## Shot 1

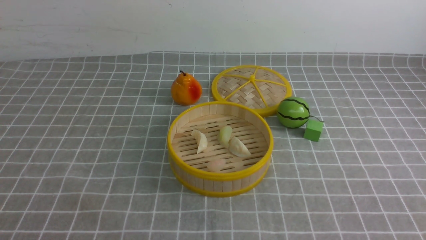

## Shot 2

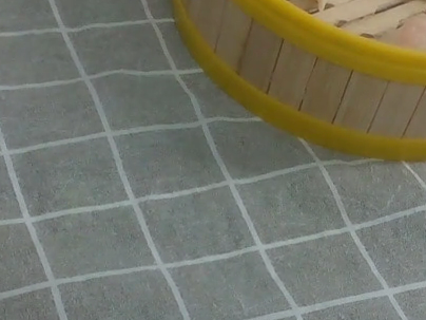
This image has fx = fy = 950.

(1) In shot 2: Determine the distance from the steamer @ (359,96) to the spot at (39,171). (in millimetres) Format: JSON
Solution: {"estimate_mm": 156}
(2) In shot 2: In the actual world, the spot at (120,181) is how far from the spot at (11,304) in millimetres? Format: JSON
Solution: {"estimate_mm": 87}
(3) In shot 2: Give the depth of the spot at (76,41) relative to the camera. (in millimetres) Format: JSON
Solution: {"estimate_mm": 514}
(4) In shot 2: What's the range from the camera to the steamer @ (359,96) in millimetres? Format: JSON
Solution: {"estimate_mm": 462}
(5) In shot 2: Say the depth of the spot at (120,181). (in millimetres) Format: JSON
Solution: {"estimate_mm": 454}
